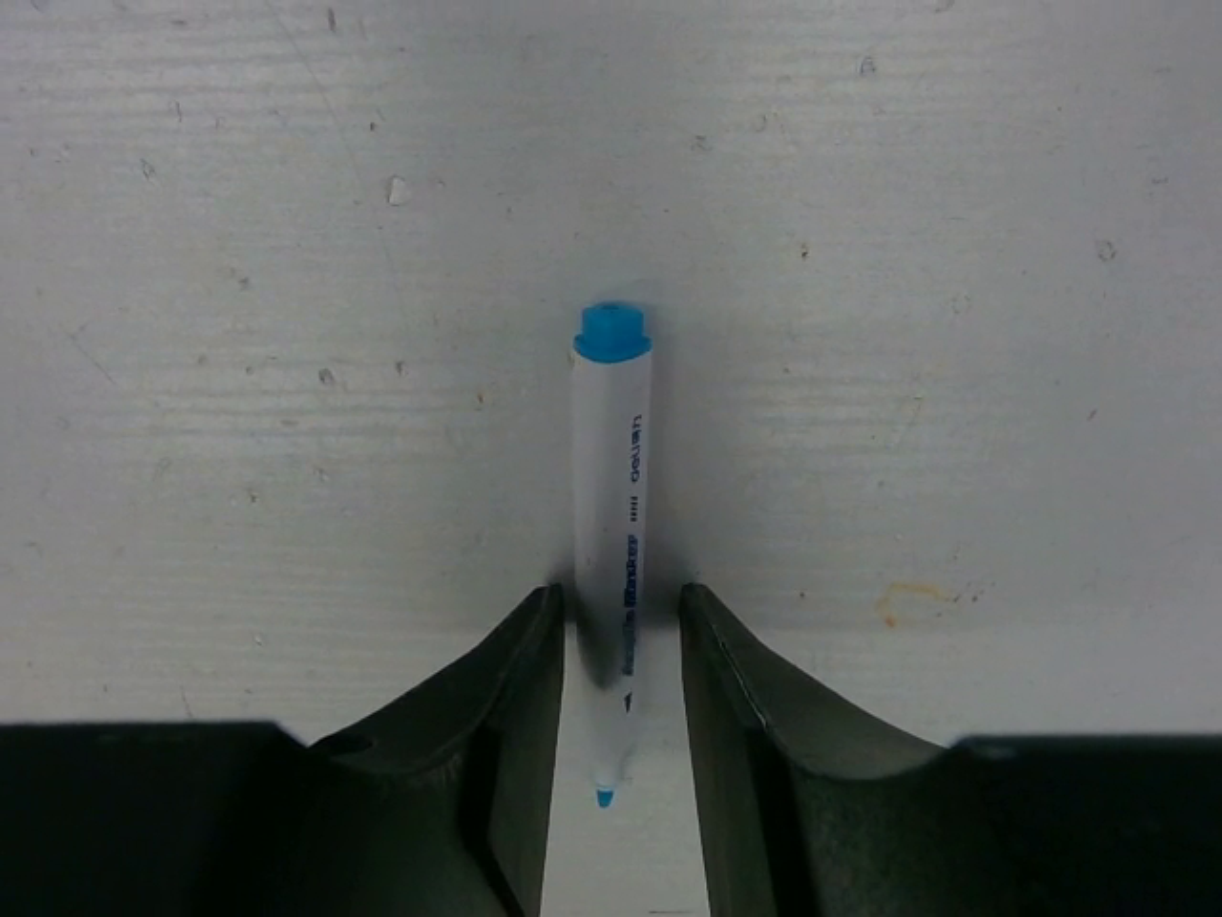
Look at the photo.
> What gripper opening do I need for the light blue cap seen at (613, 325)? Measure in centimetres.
1.0 centimetres
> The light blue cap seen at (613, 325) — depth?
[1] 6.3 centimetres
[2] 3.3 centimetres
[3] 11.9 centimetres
3
